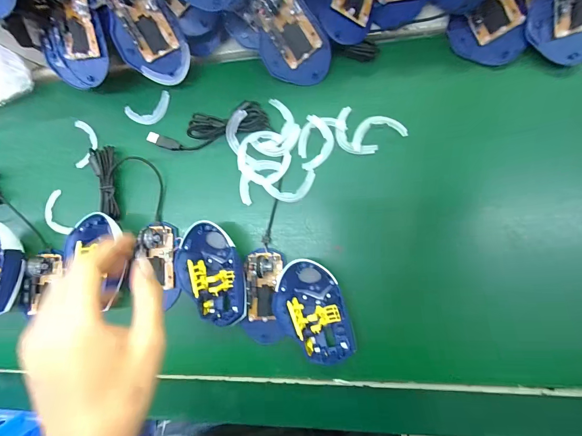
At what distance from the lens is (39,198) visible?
441 mm

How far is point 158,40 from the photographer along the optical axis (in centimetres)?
34.4

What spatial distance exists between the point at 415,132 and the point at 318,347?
0.323 m

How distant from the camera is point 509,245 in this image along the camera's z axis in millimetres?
342

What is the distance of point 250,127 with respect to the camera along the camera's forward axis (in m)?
0.361

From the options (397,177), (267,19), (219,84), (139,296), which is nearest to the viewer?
(139,296)

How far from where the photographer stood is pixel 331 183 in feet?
1.705

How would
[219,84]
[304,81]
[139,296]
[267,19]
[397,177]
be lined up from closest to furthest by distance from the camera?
[139,296] < [267,19] < [304,81] < [219,84] < [397,177]

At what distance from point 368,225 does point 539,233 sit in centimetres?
21.6

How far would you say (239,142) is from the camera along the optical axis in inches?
14.61

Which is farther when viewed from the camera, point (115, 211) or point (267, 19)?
point (115, 211)

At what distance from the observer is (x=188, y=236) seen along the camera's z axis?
348 mm

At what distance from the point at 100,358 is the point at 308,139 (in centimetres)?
29.0

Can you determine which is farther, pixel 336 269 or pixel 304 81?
pixel 336 269

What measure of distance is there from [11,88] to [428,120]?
563mm

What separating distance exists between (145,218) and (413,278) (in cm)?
38.3

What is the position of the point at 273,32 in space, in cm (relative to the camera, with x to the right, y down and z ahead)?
(-1.9, -20.7, 33.2)

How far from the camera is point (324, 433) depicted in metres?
0.392

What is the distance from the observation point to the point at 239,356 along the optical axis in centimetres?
44.9

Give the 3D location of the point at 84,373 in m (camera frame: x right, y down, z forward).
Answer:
(-0.122, 0.092, 0.176)

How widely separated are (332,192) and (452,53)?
25.2 centimetres

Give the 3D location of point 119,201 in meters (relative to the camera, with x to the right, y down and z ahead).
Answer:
(-0.227, -0.022, 0.395)

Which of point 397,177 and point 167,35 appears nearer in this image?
point 167,35
